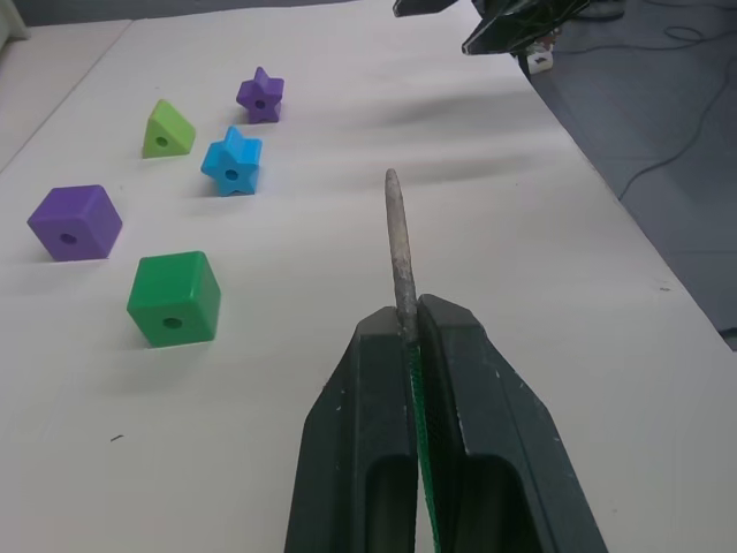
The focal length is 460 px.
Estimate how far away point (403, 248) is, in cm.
10.6
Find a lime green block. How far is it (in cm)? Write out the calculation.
Location: (175, 294)
Edge pixels: (127, 305), (220, 293)
Size in pixels = sqrt((220 - 127)^2 + (305 - 293)^2) = 94 px
Real size: about 4.1 cm
Distance = focal length * real size / size in pixels = 460 * 4.1 / 94 = 20.1 cm
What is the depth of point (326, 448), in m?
0.062
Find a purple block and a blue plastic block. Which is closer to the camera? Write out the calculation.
Purple block: pixel (77, 224), depth: about 22.8 cm
Blue plastic block: pixel (232, 160), depth: about 26.2 cm
Depths: 22.8 < 26.2
Answer: purple block
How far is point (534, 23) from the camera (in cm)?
22.1
